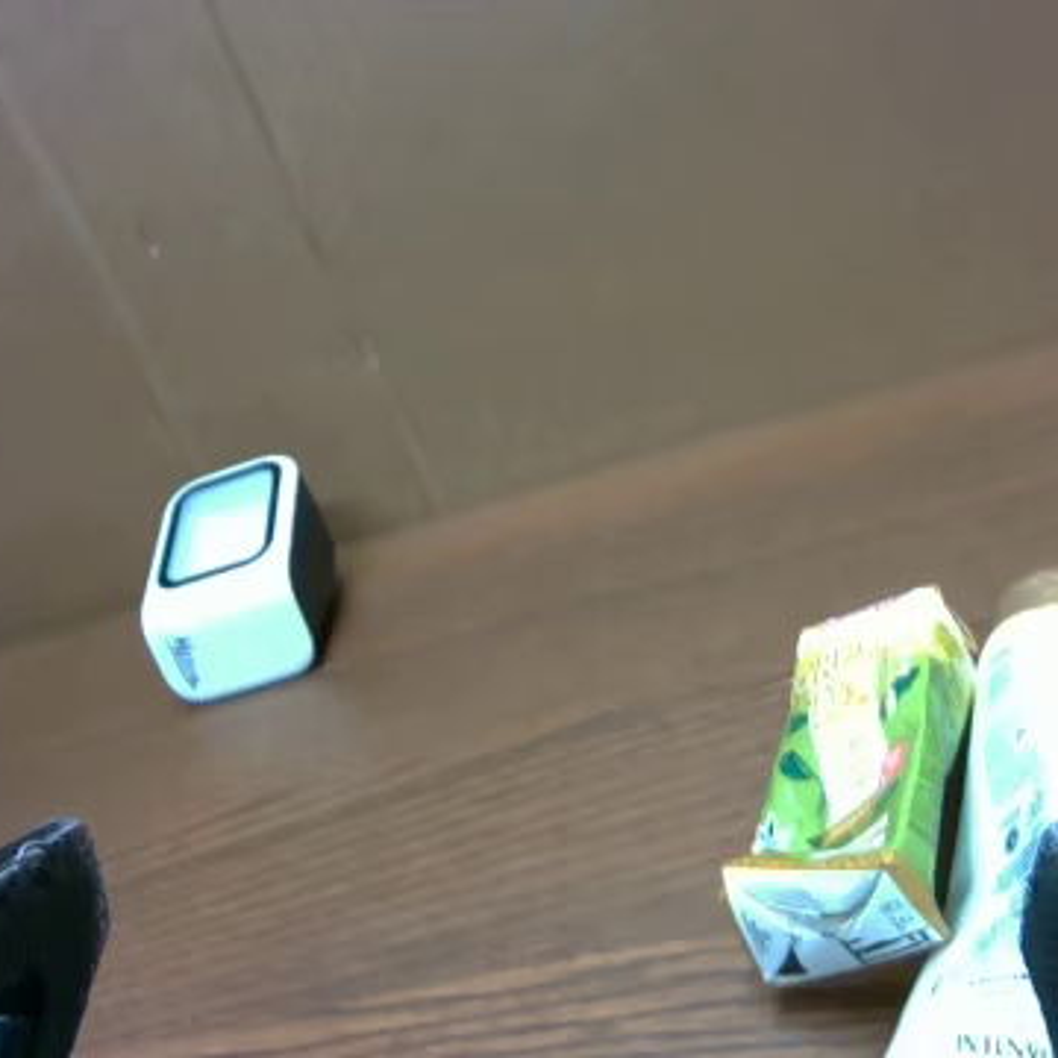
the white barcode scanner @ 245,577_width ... 11.2 cm
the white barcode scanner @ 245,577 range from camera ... 50.8 cm
